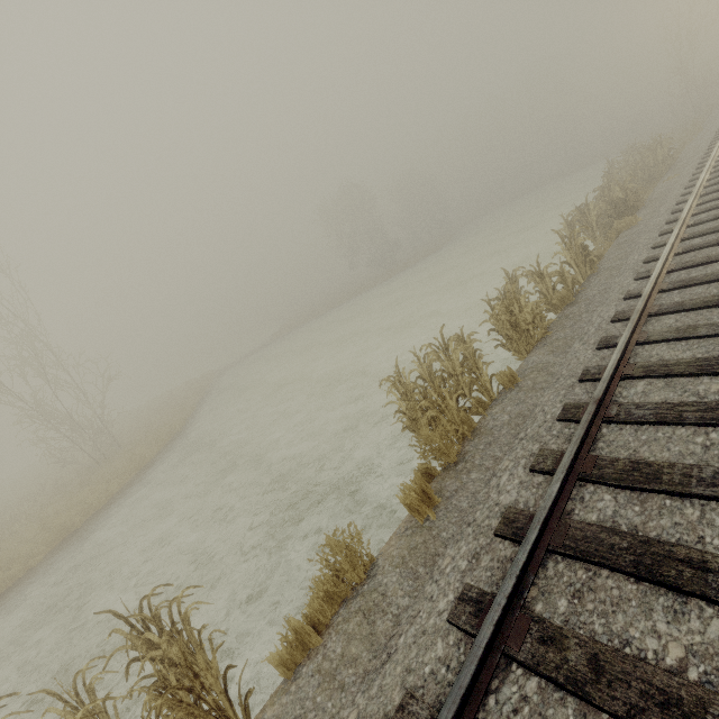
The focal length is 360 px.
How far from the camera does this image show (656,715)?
2.16m

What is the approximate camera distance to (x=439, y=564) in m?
4.00

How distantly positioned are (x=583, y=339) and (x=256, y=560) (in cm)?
757

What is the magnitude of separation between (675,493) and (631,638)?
142 cm

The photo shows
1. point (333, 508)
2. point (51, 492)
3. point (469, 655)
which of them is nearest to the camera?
point (469, 655)

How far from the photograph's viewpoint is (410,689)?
9.54 ft

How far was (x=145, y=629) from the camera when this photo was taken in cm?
489

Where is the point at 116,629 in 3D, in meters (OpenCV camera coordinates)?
(-3.17, 3.52, 4.68)

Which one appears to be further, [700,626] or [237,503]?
[237,503]

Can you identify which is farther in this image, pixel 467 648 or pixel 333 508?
pixel 333 508

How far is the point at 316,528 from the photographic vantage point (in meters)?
7.04

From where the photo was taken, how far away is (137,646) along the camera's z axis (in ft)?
15.8

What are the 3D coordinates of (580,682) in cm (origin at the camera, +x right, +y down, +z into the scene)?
(151, 220, 245)

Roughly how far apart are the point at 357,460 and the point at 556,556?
5.63 m

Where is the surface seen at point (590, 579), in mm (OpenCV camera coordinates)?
(1950, 1855, 3037)

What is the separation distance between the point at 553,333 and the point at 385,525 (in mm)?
5372

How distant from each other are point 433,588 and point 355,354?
48.2ft

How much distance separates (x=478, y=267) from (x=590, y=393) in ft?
63.4

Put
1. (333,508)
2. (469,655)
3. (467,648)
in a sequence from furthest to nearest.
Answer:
(333,508) > (467,648) > (469,655)

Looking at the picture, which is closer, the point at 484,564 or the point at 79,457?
the point at 484,564

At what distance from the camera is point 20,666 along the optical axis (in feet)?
25.0

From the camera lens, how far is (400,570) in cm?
423
